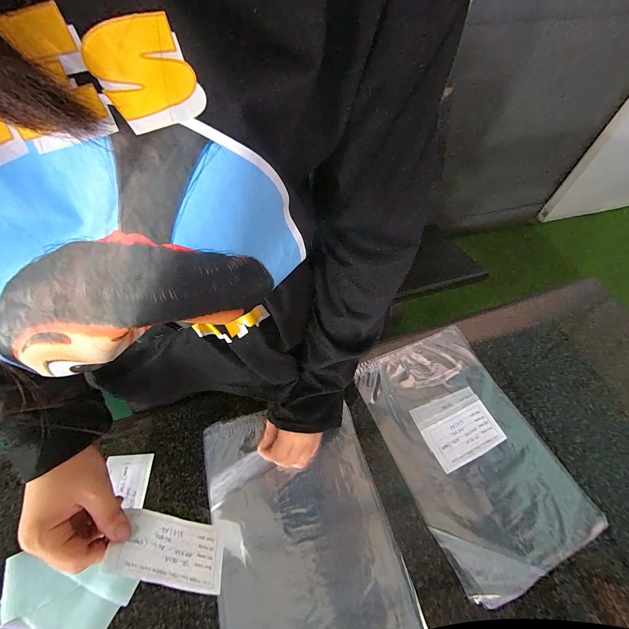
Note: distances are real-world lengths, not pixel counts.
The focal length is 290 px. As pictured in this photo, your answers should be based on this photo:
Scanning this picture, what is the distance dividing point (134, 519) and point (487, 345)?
521 mm

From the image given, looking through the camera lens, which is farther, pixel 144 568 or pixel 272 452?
pixel 272 452

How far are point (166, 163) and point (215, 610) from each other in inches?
16.55

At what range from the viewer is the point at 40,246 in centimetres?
12.7

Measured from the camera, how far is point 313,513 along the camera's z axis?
36.1 centimetres

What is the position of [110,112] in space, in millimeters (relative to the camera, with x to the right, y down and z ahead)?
(-72, -71, 103)

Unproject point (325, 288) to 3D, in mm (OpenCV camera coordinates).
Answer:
(12, -29, 319)

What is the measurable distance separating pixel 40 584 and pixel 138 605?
111 millimetres

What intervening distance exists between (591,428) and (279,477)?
442mm

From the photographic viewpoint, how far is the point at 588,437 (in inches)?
15.95

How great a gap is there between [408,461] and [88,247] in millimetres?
410

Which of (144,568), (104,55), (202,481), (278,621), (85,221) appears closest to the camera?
(104,55)

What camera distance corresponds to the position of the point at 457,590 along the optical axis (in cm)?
31.7

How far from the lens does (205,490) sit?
36.6 centimetres

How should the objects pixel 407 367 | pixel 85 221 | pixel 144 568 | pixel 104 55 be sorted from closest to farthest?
pixel 104 55, pixel 85 221, pixel 144 568, pixel 407 367

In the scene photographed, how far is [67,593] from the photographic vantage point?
1.016 feet

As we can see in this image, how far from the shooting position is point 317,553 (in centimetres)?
33.9

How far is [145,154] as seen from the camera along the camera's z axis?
104 mm

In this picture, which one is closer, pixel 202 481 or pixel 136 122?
pixel 136 122

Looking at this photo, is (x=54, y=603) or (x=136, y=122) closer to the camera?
(x=136, y=122)

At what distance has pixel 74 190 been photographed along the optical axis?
0.118 meters

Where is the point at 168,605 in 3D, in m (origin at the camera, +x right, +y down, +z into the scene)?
(-0.154, 0.308, 0.308)

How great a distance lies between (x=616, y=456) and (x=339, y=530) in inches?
15.26
